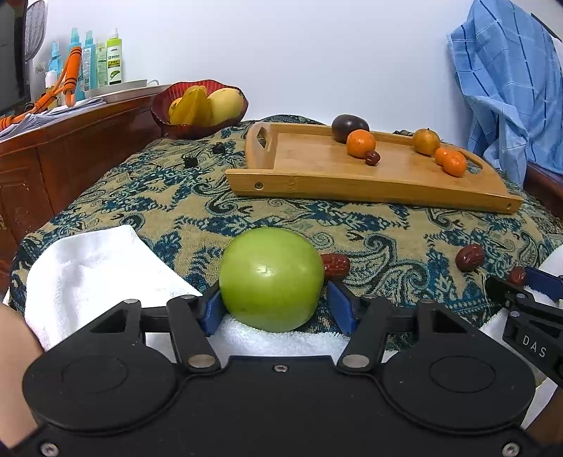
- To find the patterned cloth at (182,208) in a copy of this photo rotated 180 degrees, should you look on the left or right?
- Right.
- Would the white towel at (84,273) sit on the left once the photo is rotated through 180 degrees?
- No.
